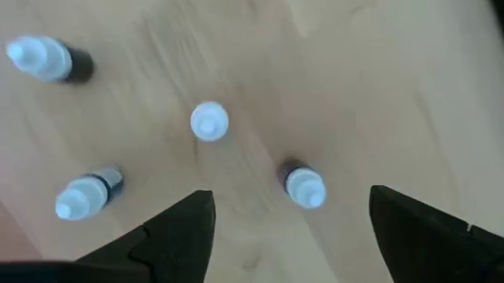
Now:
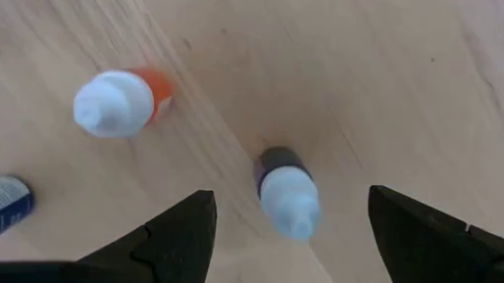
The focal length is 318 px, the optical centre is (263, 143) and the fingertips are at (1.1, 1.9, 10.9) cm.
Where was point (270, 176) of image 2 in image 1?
[291, 175]
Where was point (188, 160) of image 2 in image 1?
[233, 162]
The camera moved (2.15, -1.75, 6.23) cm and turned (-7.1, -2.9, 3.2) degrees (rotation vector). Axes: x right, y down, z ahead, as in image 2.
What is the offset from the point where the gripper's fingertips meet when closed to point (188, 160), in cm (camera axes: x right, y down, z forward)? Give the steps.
In image 1: (233, 162)
Lens distortion: small
With the camera's turn undone = (233, 162) rotated by (7.1, 2.9, -3.2) degrees = (249, 124)
Shift in x = 249 - 188 = 61 px
Pixels from centre = 249 - 263 = -14 px
Depth = (focal length * move right - pixels from centre * move ahead) / shift = (318 * 2.15 - (-14) * 6.23) / 61 = (683.7 - (-87.22)) / 61 = 770.92 / 61 = 12.6 cm
Right of the camera = (x - centre x) * depth / focal length = (188 - 263) * 12.6 / 318 = -3.0 cm
Down from the camera = (y - centre y) * depth / focal length = (160 - 143) * 12.6 / 318 = 0.7 cm
From the fingertips = (right, down, depth) - fingertips = (-3.0, 0.7, 12.6) - (1.1, 1.9, 10.9) = (-4.1, -1.2, 1.7) cm
Between the fingers? no
